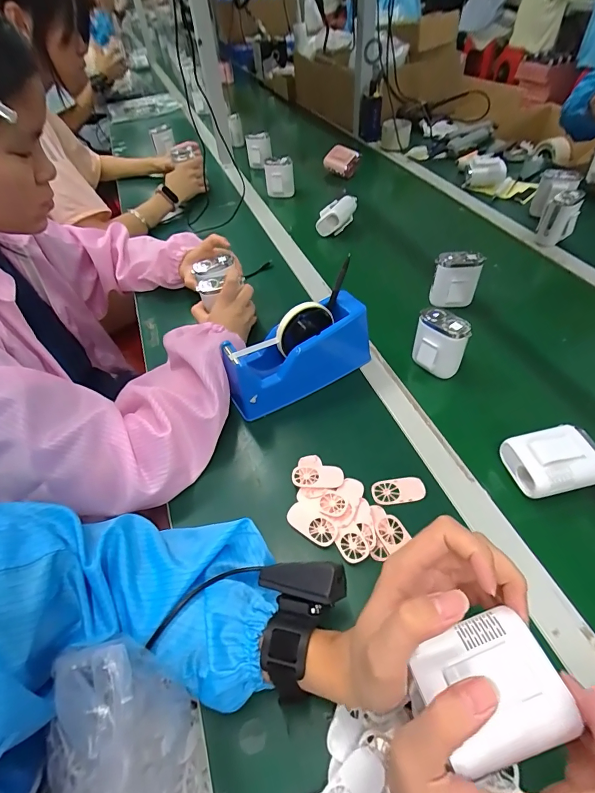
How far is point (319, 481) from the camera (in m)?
0.449
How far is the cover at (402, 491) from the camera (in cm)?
43.9
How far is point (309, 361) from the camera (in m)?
0.495
